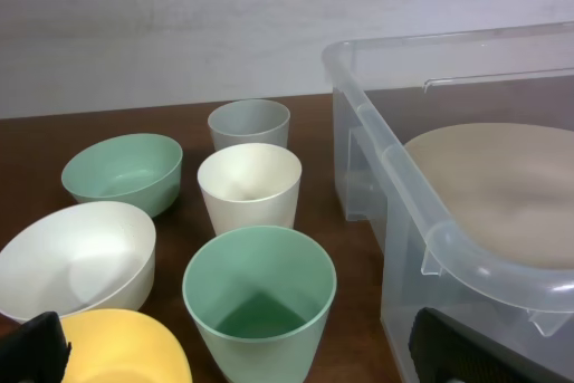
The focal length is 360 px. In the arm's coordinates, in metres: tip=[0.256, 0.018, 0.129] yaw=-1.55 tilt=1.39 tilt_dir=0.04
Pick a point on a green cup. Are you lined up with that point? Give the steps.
Green cup: at (258, 302)
Where the gripper would land if lowered vertically: below the image
Error right in the image ≈ 0.001 m
Error up in the image ≈ 0.100 m
Image right, in the arm's axes = (cos(yaw), sin(yaw)) = (cos(-1.55), sin(-1.55)) = (0.021, -1.000)
Image up, in the arm's axes = (-sin(yaw), cos(yaw)) = (1.000, 0.021)
Move = error right * image right + error up * image up = 0.001 * (0.021, -1.000) + 0.100 * (1.000, 0.021) = (0.100, 0.001) m
Target = tip + move = (0.256, 0.018) + (0.100, 0.001) = (0.356, 0.019) m
Length of the move = sqrt(0.100^2 + 0.001^2) = 0.100 m
Lined up (within 0.02 m)? 0.100 >= 0.02, so no
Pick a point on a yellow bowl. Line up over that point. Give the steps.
Yellow bowl: at (125, 363)
Where the gripper would land if lowered vertically: below the image
Error right in the image ≈ -0.087 m
Error up in the image ≈ 0.067 m
Image right, in the arm's axes = (cos(yaw), sin(yaw)) = (cos(-1.55), sin(-1.55)) = (0.021, -1.000)
Image up, in the arm's axes = (-sin(yaw), cos(yaw)) = (1.000, 0.021)
Move = error right * image right + error up * image up = -0.087 * (0.021, -1.000) + 0.067 * (1.000, 0.021) = (0.065, 0.088) m
Target = tip + move = (0.256, 0.018) + (0.065, 0.088) = (0.321, 0.106) m
Length of the move = sqrt(0.065^2 + 0.088^2) = 0.109 m
Lined up before the move (within 0.02 m)? 0.109 >= 0.02, so no
